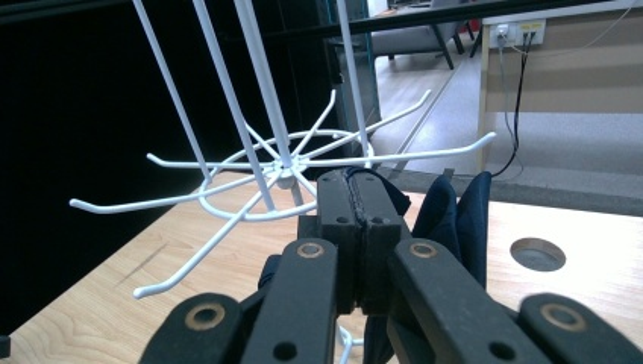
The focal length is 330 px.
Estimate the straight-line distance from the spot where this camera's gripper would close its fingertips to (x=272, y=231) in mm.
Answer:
372

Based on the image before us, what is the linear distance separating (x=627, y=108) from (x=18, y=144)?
73.47 inches

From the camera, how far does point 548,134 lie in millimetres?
1711

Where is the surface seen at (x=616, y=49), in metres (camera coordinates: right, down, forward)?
(0.955, -0.430, 1.055)

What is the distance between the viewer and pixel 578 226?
363 millimetres

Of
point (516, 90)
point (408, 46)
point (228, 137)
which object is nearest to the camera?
point (516, 90)

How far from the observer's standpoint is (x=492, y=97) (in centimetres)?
131.8

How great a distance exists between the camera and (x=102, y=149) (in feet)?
3.339

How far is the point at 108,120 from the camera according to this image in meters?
1.023

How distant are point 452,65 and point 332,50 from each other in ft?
6.470

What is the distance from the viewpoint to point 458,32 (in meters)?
3.412

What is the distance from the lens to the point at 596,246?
1.106 ft

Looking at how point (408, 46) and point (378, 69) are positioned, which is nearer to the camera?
point (408, 46)

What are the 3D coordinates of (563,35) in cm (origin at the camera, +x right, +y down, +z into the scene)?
(81.2, -49.1, 109.0)

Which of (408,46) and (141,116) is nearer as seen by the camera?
(141,116)

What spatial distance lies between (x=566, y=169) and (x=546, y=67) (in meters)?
0.529

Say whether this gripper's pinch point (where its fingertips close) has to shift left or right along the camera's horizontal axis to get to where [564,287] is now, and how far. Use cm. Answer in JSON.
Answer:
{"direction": "right", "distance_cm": 22.1}

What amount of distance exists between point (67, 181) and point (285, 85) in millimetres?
821

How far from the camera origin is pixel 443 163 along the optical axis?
5.515 feet

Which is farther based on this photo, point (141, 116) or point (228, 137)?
point (228, 137)

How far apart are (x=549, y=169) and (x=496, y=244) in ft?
4.554

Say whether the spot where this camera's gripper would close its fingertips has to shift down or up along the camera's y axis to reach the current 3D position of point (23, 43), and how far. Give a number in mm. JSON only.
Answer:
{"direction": "up", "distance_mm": 360}

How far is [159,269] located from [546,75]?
4.479ft

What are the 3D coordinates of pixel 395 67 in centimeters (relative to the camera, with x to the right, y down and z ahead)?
(75.5, -115.9, 330.5)

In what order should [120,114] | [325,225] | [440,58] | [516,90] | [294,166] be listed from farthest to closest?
[440,58]
[516,90]
[120,114]
[294,166]
[325,225]

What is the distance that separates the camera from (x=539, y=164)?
4.961 ft

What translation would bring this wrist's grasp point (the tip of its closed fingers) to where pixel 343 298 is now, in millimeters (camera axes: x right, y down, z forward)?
(-3, 21, -28)
